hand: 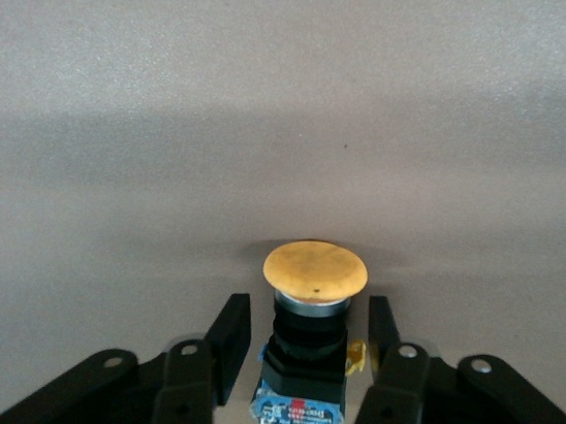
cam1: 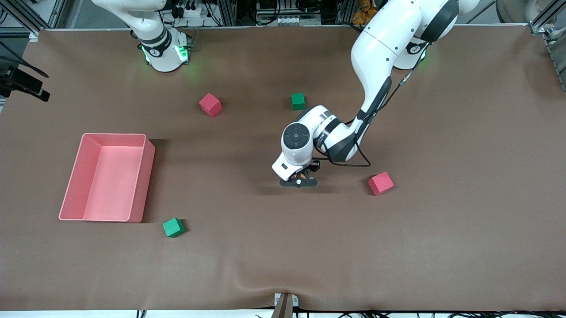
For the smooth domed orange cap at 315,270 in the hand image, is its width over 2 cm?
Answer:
yep
